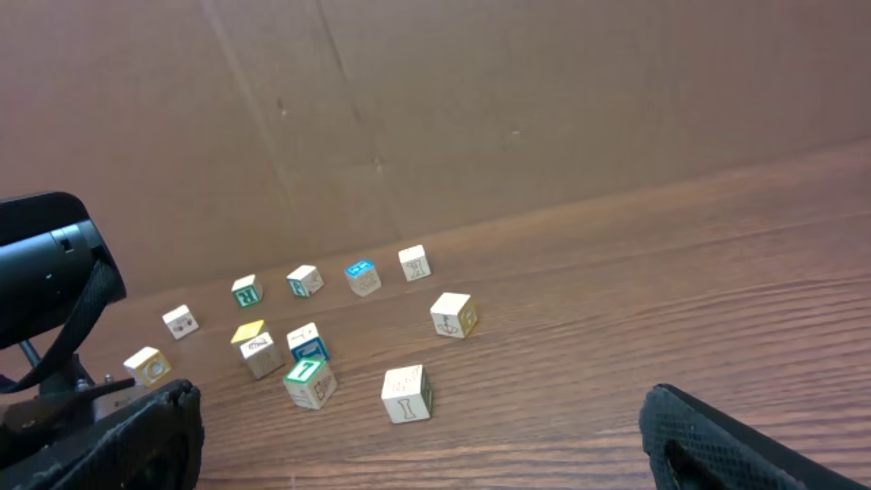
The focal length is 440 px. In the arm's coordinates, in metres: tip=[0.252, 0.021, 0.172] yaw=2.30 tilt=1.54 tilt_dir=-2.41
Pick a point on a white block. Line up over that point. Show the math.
White block: at (406, 392)
Where the gripper would land: below the picture
Gap right in the picture ~ -0.066 m
Gap up in the picture ~ 0.174 m
Picture right, in the arm's axes = (cos(yaw), sin(yaw)) = (cos(2.30), sin(2.30)) = (-0.666, 0.746)
Picture up, in the arm's axes = (-sin(yaw), cos(yaw)) = (-0.746, -0.666)
Move = gap right * picture right + gap up * picture up = -0.066 * (-0.666, 0.746) + 0.174 * (-0.746, -0.666) = (-0.086, -0.165) m
New position = tip + move = (0.252, 0.021) + (-0.086, -0.165) = (0.166, -0.144) m
Length of the move = sqrt((-0.086)**2 + (-0.165)**2) = 0.186 m
Lined up before moving (within 0.02 m)? 0.186 >= 0.02, so no
